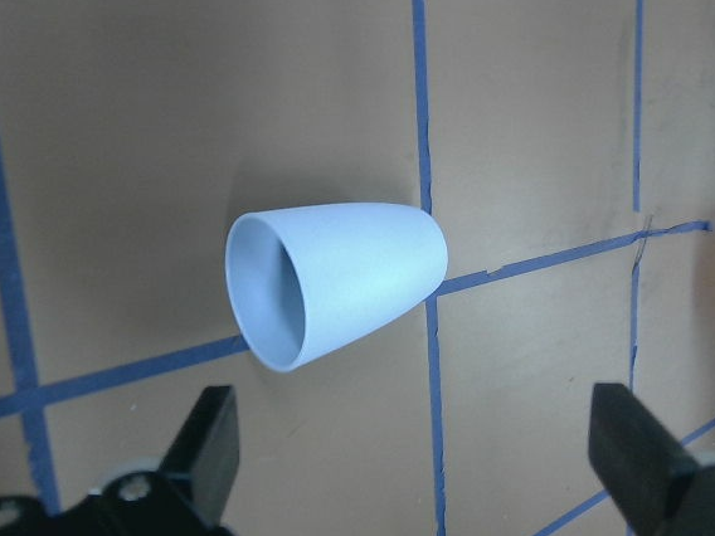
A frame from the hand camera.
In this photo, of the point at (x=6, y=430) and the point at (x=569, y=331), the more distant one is the point at (x=569, y=331).
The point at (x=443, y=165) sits 0.386 meters from the camera.
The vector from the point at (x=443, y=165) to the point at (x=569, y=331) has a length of 0.194 meters.
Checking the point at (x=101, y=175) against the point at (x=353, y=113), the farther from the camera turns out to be the point at (x=353, y=113).
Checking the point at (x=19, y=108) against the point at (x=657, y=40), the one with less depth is the point at (x=19, y=108).
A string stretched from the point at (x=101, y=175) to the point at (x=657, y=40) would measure 0.515 meters.
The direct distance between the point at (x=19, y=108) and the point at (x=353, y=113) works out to 0.166 meters.
